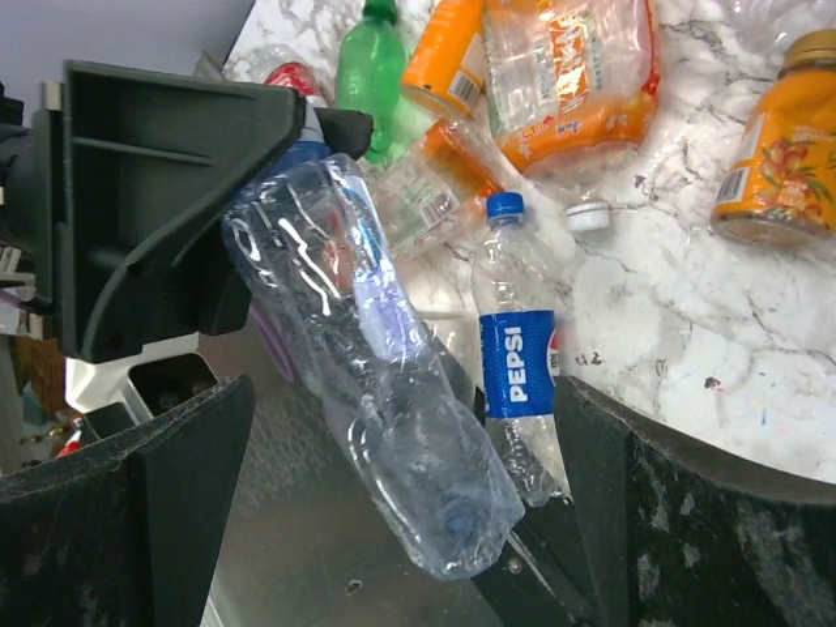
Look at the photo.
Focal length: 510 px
False or true: from the camera, it is false that the blue-labelled bottle at (x=512, y=271) is right of the orange bottle at (x=776, y=195)? Answer: true
Which way should the orange bottle at (x=776, y=195) slide to reach the farther side edge of the photo, right or left? Answer: left
